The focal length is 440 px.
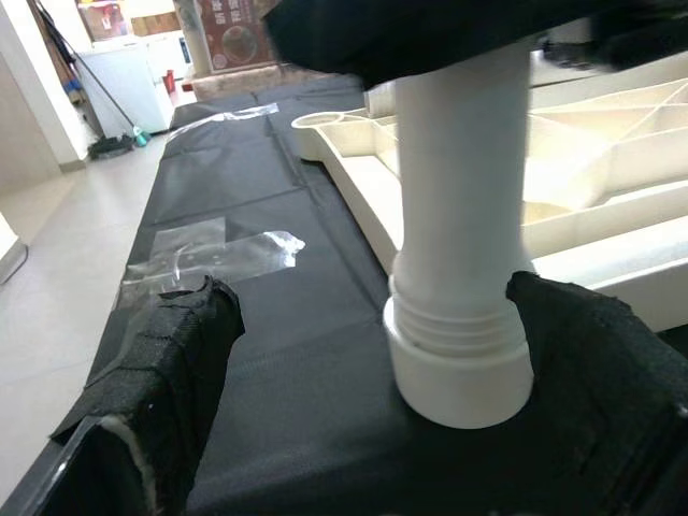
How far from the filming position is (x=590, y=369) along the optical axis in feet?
0.236

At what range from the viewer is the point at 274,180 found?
1.368 feet

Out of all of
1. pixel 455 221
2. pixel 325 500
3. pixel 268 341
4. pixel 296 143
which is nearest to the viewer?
pixel 455 221

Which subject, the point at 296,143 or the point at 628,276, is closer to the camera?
the point at 628,276

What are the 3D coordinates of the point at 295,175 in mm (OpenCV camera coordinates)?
(-48, -84, 417)

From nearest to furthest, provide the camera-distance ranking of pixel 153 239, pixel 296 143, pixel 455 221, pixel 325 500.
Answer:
pixel 455 221, pixel 325 500, pixel 153 239, pixel 296 143

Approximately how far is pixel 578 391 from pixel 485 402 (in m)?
0.090

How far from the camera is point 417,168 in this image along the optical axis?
12.8cm

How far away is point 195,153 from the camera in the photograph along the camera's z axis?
0.539 meters

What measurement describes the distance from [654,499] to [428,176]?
89 mm

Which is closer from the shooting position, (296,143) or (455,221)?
(455,221)

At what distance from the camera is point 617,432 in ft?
0.214

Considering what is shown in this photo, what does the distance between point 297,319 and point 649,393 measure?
18.7cm

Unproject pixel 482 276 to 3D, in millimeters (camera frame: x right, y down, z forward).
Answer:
(43, 4, 137)

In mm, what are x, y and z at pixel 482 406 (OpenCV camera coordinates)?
(51, 53, 161)

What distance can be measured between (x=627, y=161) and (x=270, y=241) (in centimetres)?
23.6

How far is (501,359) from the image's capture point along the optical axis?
0.146 m

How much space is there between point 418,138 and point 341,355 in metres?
0.118

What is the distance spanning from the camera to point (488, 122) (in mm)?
113

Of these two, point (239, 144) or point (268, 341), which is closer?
point (268, 341)

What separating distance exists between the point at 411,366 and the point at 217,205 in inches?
10.76

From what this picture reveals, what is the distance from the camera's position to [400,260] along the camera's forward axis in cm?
15.7

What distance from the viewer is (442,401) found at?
164 millimetres
